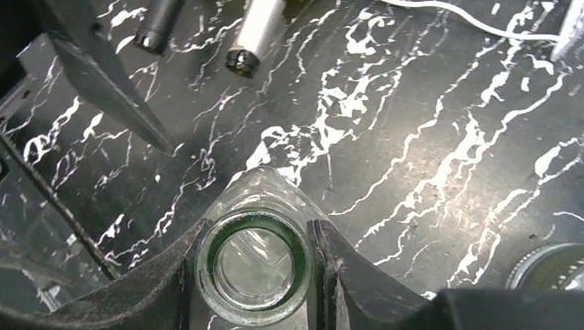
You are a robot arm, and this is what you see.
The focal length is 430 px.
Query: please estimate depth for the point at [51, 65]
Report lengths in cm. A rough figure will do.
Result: 47 cm.
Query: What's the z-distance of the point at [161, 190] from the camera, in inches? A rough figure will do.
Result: 17 in.
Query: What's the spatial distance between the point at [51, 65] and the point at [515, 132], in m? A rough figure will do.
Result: 0.47 m.
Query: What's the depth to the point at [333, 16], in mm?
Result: 397 mm.
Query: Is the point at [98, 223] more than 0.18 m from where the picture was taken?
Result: Yes.
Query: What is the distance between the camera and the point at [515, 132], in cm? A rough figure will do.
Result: 35 cm.
